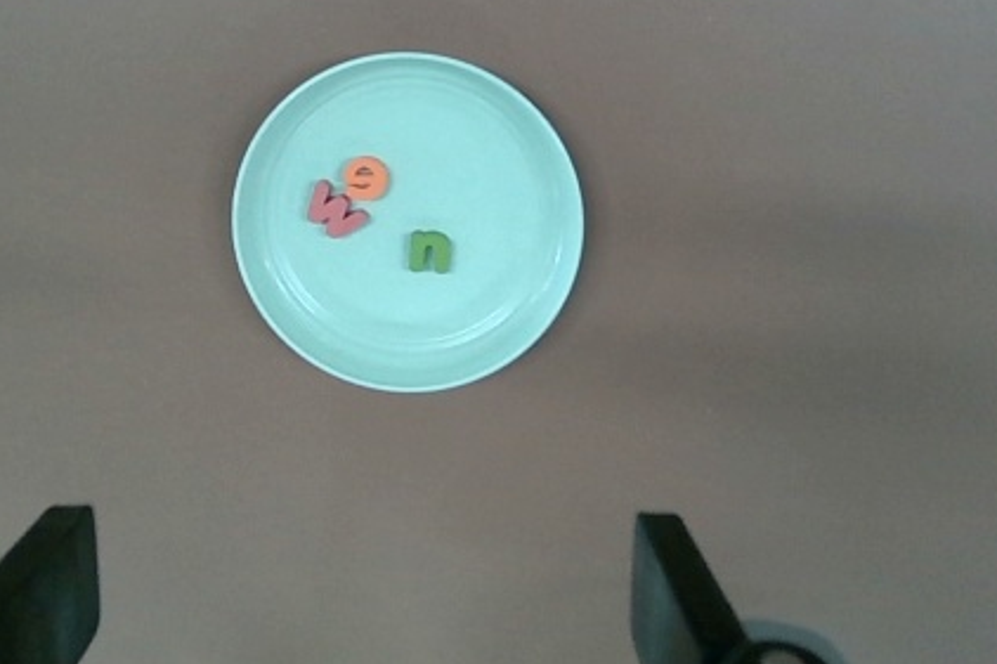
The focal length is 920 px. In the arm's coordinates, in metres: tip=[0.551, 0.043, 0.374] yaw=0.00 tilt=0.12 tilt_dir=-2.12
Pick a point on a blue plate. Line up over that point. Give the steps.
Blue plate: pixel (483, 173)
Where the gripper would land: (447, 166)
Gap right in the image ~ 0.021 m
Gap up in the image ~ -0.004 m
Image right, in the arm's axes = (cos(yaw), sin(yaw)) = (cos(0.00), sin(0.00)) = (1.000, 0.000)
Image up, in the arm's axes = (-sin(yaw), cos(yaw)) = (0.000, 1.000)
Move = gap right * image right + gap up * image up = 0.021 * (1.000, 0.000) + (-0.004) * (0.000, 1.000) = (0.021, -0.004) m
Goal = tip + move = (0.551, 0.043) + (0.021, -0.004) = (0.572, 0.039) m
Distance to move = sqrt(0.021**2 + (-0.004)**2) = 0.021 m
Lined up before moving (within 0.02 m)? 0.021 >= 0.02, so no
